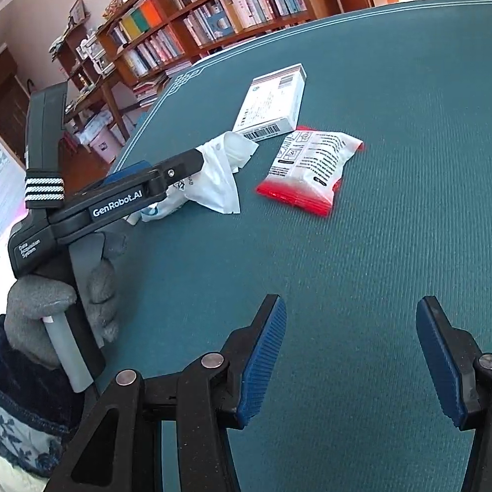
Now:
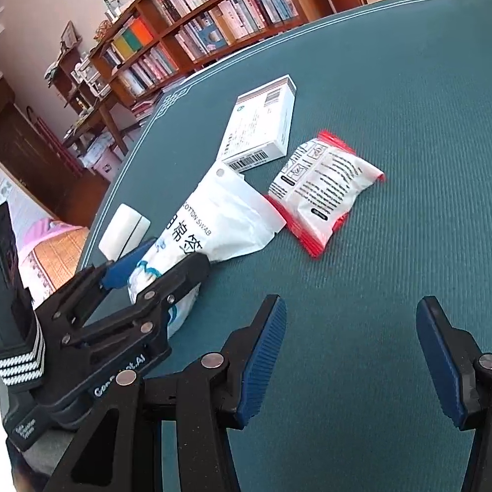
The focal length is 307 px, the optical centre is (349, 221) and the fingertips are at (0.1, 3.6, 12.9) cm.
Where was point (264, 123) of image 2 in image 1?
[278, 102]
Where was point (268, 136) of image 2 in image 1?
[281, 113]
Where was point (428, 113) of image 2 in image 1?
[421, 109]
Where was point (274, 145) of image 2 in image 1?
[286, 120]
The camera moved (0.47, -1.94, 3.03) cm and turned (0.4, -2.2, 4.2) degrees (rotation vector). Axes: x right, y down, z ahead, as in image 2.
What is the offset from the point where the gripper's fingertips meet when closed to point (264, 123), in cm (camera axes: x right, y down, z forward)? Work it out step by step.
Match in image 1: (278, 102)
Lens distortion: too large to triangulate
Depth by eye ≈ 24.2 cm
Right of the camera ≈ -7.2 cm
Down from the camera ≈ -8.2 cm
Offset = (right, down, depth) - fingertips = (-7.2, -8.2, 24.2) - (0.1, 3.6, 12.9) = (-7.3, -11.8, 11.3) cm
If I closed now, would that point be between the fingertips? no
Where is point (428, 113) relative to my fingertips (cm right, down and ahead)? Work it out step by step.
Match in image 1: (421, 109)
Lens distortion: small
Without the rotation = (421, 109) rotated by (-0.4, 2.2, -4.2) degrees = (425, 105)
Disparity in y = 105 - 113 = -8 px, too small to triangulate
Depth by eye ≈ 20.9 cm
Right of the camera ≈ 5.7 cm
Down from the camera ≈ -7.9 cm
Offset = (right, down, depth) - fingertips = (5.7, -7.9, 20.9) - (0.1, 3.6, 12.9) = (5.6, -11.5, 8.0) cm
If I closed now, would that point be between the fingertips? no
